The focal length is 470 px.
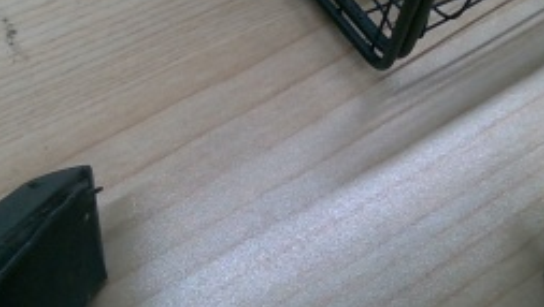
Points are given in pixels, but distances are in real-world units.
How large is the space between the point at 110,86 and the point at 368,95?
0.06 metres

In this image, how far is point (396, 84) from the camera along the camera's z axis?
0.381 ft

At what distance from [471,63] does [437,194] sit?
0.123 feet

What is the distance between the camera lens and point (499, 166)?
0.352 feet

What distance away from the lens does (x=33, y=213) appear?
0.07m

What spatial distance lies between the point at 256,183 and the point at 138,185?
0.089 ft

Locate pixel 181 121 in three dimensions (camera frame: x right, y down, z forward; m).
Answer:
(-0.022, -0.008, 0.113)

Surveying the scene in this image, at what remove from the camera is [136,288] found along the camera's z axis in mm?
98

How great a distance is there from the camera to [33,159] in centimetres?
11.0

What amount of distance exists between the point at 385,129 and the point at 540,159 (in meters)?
0.04

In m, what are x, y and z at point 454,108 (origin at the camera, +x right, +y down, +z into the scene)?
(0.044, -0.011, 0.113)

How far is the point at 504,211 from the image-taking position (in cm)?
10.3

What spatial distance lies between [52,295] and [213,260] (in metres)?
0.04

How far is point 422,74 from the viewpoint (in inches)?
4.61

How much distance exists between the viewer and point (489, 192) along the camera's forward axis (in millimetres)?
105

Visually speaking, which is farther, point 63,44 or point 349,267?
point 63,44

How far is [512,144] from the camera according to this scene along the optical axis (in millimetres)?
109

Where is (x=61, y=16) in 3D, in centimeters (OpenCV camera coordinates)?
(-5.7, -3.7, 12.6)

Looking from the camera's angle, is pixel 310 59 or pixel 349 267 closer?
pixel 349 267

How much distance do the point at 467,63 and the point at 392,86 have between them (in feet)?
0.07
